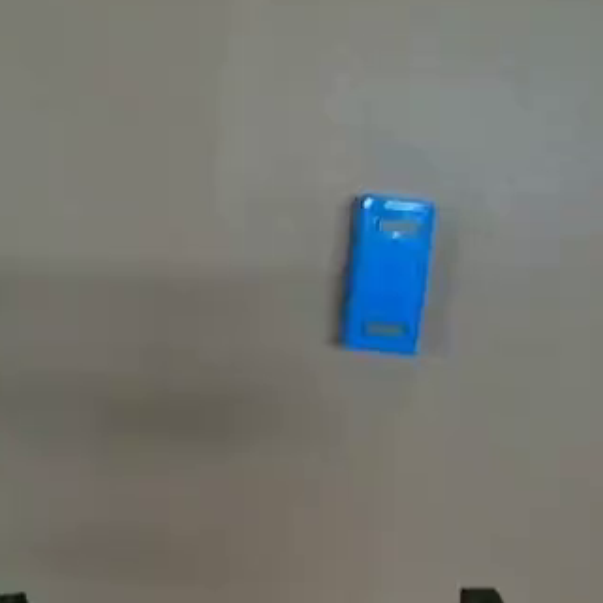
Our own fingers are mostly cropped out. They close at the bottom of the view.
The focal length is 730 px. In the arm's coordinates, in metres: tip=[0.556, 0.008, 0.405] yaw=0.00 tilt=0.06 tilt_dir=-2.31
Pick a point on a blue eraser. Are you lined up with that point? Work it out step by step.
Blue eraser: pixel (391, 228)
Going straight down, the gripper lands at: (302, 328)
Gap right in the picture ≈ 0.063 m
Gap up in the picture ≈ 0.074 m
Picture right, in the arm's axes = (cos(yaw), sin(yaw)) = (cos(0.00), sin(0.00)) = (1.000, 0.000)
Picture up, in the arm's axes = (-sin(yaw), cos(yaw)) = (0.000, 1.000)
Move = gap right × picture right + gap up × picture up = 0.063 × (1.000, 0.000) + 0.074 × (0.000, 1.000) = (0.063, 0.074) m
New position = tip + move = (0.556, 0.008) + (0.063, 0.074) = (0.619, 0.082) m
Distance to move = √(0.063² + 0.074²) = 0.097 m
Lined up (within 0.02 m)? 0.097 ≥ 0.02, so no
